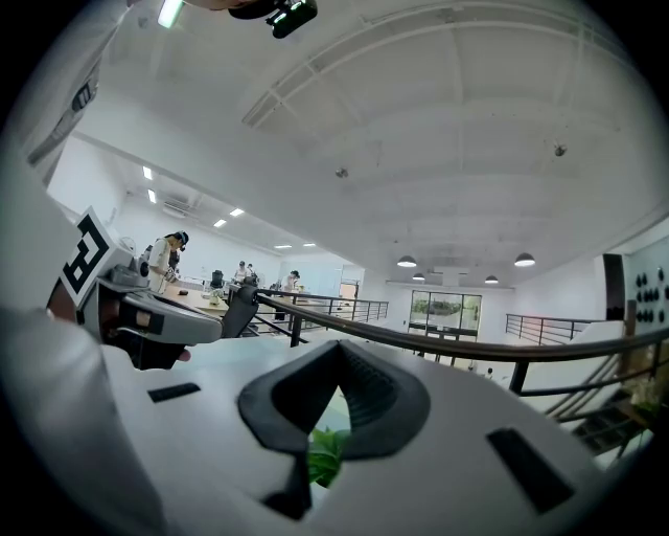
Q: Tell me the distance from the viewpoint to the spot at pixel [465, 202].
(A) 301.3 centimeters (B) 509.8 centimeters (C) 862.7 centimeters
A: A
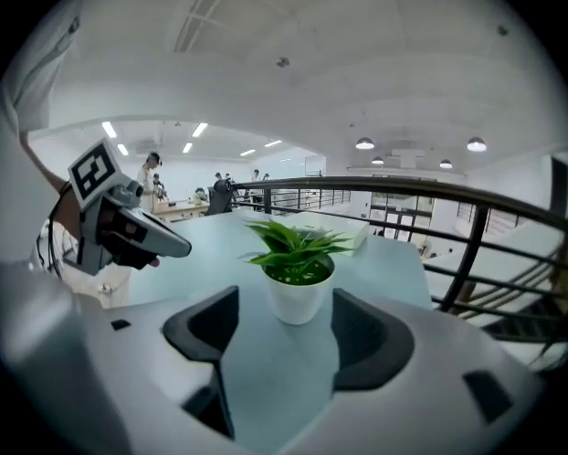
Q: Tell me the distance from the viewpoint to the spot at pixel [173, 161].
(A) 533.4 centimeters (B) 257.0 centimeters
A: A
